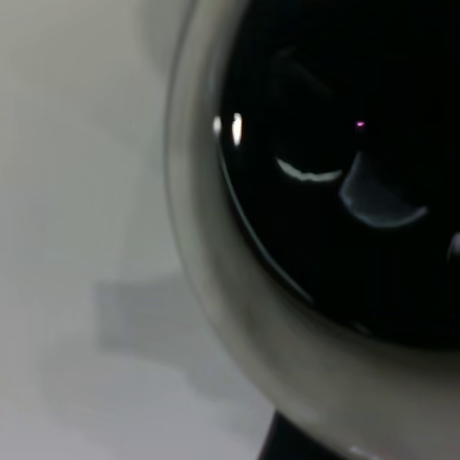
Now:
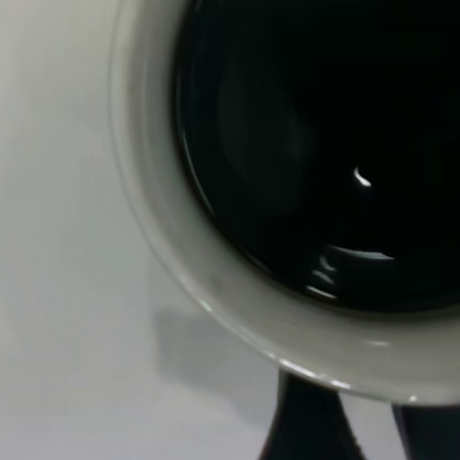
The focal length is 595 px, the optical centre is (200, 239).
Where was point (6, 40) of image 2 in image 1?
out of view
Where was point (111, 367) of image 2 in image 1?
out of view
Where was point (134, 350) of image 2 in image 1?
out of view
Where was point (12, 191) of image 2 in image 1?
out of view
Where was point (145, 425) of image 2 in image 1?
out of view
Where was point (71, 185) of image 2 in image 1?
out of view
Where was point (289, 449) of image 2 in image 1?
on the gripper
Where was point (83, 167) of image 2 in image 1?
out of view
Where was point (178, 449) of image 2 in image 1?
out of view
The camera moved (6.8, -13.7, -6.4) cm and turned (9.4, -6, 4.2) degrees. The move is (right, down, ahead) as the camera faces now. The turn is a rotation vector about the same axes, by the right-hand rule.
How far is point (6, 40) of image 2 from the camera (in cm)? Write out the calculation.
In image 1: out of view, so can't triangulate
Depth ≈ 19.1 cm
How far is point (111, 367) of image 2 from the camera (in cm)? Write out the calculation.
In image 1: out of view, so can't triangulate
Depth ≈ 20.5 cm
